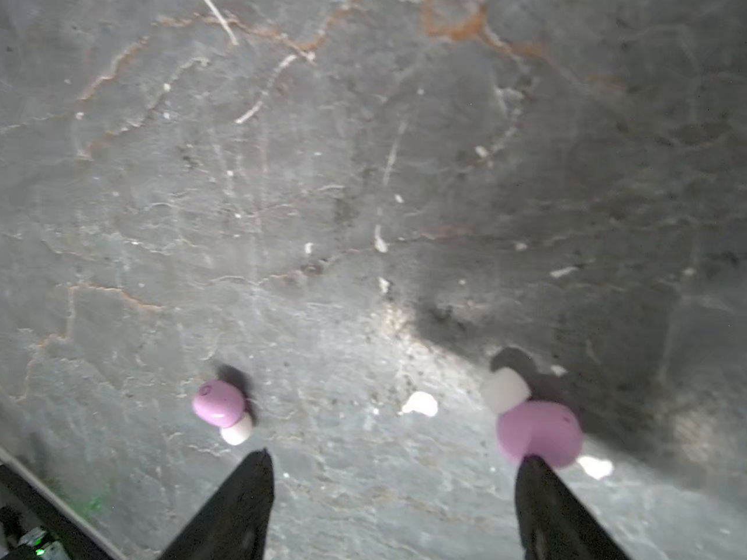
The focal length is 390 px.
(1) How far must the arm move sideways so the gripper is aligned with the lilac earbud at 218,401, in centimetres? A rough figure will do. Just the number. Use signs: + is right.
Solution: -7
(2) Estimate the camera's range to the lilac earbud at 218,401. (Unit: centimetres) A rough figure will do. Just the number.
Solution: 16
